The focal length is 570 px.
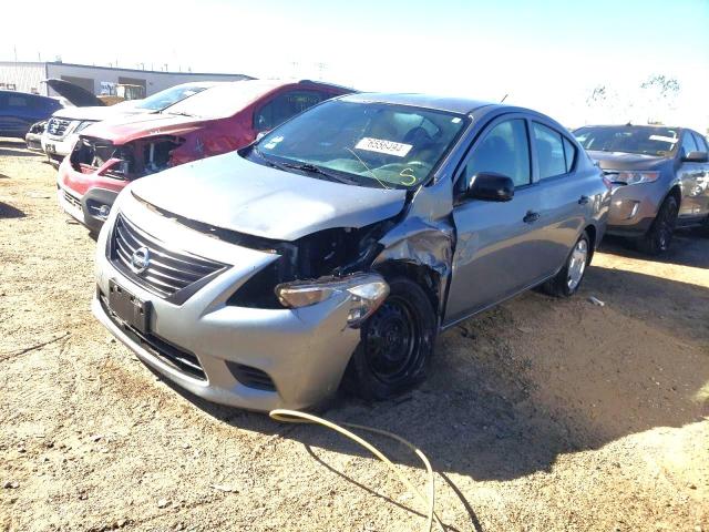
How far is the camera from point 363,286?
283cm

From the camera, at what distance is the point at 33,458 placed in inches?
99.5

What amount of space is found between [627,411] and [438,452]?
149 cm

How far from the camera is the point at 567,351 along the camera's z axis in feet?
14.5

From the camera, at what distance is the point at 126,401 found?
9.90 ft

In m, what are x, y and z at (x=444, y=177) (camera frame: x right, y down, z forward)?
(0.55, -0.53, 3.46)

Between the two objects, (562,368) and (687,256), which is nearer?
(562,368)

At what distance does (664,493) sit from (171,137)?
4.79 metres

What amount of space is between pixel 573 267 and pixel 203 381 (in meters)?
4.02

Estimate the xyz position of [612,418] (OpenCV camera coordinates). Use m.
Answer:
(1.58, 0.94, 3.51)

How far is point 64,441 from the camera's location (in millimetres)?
2654

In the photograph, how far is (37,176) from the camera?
9.95 m

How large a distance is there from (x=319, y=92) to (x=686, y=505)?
585 centimetres

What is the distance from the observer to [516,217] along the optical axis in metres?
4.09

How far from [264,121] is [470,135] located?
10.6 ft

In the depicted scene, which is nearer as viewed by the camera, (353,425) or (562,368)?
(353,425)

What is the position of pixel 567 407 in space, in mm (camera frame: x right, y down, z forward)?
(1328, 879, 3559)

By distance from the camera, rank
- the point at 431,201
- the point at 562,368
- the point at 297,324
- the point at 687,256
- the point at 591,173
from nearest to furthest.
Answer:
the point at 297,324 < the point at 431,201 < the point at 562,368 < the point at 591,173 < the point at 687,256

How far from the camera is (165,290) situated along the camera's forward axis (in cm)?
281

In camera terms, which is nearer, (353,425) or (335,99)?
(353,425)

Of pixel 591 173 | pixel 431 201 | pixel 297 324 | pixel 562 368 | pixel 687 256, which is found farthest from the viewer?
pixel 687 256

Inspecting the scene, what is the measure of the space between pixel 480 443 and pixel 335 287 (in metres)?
1.17

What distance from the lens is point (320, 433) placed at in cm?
293
